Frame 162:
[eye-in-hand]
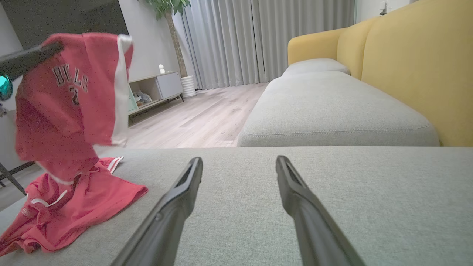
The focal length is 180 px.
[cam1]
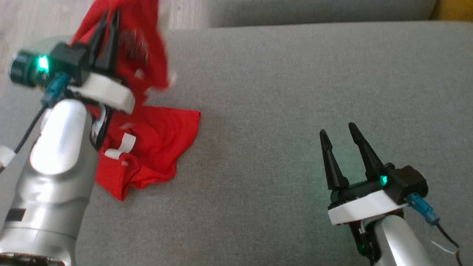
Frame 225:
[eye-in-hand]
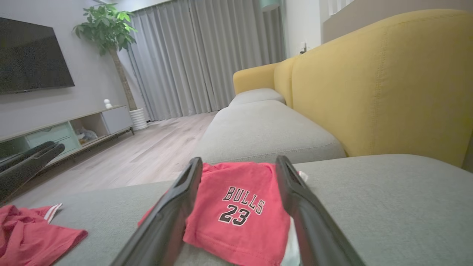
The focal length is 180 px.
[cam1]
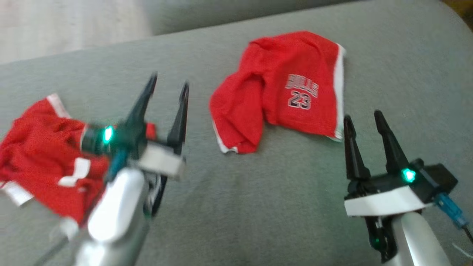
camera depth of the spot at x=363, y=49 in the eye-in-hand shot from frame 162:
1.24 m
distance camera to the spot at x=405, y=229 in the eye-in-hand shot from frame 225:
0.22 m
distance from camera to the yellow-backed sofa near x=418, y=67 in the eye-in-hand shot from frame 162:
0.58 m
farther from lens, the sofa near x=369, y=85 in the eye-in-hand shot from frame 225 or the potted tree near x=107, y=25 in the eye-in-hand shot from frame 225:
the potted tree
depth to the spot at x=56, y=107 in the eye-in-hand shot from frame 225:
2.08 m
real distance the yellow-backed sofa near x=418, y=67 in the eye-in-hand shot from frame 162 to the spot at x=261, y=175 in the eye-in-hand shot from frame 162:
0.72 m
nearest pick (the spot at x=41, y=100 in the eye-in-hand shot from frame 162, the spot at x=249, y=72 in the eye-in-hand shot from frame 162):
the spot at x=41, y=100 in the eye-in-hand shot from frame 162
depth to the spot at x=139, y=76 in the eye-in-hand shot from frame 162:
2.60 m
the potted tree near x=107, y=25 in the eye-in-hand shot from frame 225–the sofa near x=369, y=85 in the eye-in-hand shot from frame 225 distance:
3.37 m
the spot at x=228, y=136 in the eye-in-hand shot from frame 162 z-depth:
1.43 m
